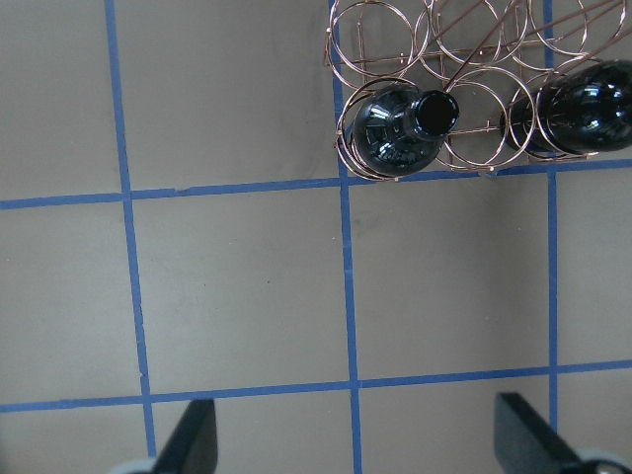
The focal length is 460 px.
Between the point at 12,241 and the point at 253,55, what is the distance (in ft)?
1.127

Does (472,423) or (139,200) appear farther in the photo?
(472,423)

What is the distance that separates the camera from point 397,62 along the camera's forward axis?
50.2 cm

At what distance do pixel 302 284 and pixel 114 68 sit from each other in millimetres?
317

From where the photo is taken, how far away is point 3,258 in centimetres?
51.7

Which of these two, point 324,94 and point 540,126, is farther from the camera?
point 324,94

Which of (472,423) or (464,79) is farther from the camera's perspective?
(472,423)

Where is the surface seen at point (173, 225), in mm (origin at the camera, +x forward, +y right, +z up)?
(517, -169, 9)

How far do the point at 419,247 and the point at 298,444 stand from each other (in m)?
0.277

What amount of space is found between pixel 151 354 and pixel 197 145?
0.247 m

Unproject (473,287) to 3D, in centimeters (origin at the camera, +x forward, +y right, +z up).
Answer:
(53.2, 17.7, -6.3)

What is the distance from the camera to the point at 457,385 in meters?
0.544

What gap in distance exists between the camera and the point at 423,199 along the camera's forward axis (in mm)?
520

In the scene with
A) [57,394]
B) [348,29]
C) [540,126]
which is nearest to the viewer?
[540,126]

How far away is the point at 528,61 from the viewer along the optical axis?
50.7 cm

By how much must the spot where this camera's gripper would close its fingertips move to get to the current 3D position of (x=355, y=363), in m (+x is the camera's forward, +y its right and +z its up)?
(0.379, 0.029, -0.093)

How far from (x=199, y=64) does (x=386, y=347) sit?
383mm

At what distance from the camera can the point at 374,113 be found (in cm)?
34.5

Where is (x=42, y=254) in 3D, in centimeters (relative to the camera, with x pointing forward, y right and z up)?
(51.8, -31.7, -2.3)

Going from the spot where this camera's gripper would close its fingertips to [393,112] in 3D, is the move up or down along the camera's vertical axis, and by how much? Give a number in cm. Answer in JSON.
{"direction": "up", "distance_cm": 14.8}

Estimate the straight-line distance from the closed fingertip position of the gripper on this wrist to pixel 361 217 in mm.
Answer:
371

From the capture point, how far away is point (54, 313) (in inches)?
20.67

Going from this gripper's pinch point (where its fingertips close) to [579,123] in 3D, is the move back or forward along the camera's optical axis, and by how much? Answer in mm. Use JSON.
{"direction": "forward", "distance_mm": 206}

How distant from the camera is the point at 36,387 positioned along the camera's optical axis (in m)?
0.534

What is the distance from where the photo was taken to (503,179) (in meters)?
0.520

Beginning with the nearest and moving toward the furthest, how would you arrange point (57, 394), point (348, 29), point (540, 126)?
point (540, 126) < point (348, 29) < point (57, 394)

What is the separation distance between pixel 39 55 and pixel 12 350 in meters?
0.336
